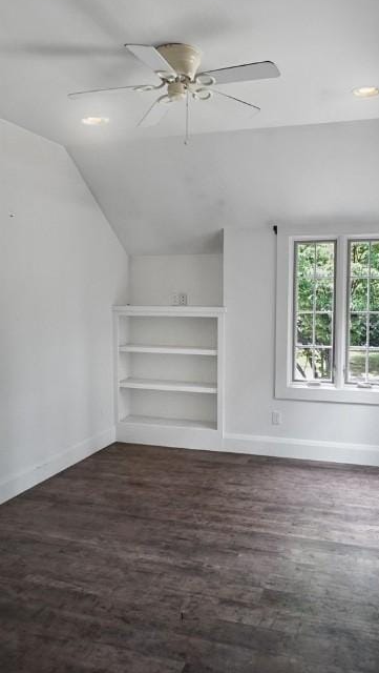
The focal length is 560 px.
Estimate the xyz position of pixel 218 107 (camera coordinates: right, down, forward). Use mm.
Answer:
(184, -1425, 3466)

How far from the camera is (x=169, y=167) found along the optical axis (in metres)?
4.55

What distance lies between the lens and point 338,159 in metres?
4.15

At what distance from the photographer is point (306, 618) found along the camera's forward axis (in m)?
2.49

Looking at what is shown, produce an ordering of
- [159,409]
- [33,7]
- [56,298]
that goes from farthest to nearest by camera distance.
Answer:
[159,409] → [56,298] → [33,7]

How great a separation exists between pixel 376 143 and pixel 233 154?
3.44 feet

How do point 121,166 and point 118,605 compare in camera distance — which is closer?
point 118,605

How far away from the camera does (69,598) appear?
8.67 feet

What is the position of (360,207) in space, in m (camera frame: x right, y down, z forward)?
(1.41, -1.06, 4.55)

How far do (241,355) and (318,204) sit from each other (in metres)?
1.49

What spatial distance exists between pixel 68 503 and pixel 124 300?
239 centimetres

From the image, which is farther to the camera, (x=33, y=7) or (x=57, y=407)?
(x=57, y=407)

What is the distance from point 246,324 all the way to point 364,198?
4.83 feet

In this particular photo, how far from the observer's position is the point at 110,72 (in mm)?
2969

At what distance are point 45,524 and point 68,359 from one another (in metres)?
1.53

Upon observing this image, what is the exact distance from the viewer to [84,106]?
3475mm

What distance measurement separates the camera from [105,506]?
3823mm

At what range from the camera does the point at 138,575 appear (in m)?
2.87

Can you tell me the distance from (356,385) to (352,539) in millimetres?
1826

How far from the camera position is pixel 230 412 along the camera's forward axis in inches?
204

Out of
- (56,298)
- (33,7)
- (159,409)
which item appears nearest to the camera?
(33,7)

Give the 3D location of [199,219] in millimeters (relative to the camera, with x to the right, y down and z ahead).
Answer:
(96, -1062, 5040)

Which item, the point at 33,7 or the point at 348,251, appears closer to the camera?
the point at 33,7
